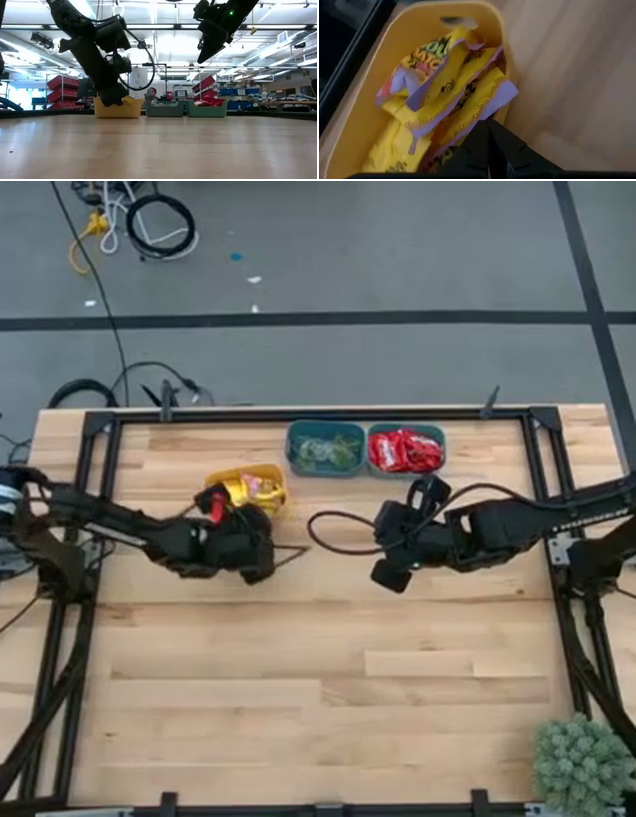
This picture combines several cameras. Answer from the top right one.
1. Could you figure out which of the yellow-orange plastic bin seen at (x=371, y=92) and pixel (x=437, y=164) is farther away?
the yellow-orange plastic bin seen at (x=371, y=92)
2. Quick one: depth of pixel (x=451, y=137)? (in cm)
roughly 11.8 centimetres
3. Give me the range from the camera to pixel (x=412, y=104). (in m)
roughly 0.124 metres
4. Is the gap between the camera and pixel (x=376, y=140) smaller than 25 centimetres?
yes
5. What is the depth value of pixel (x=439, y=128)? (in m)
roughly 0.124 metres
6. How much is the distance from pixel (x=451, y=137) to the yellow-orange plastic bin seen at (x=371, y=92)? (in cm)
roughly 8.0 centimetres
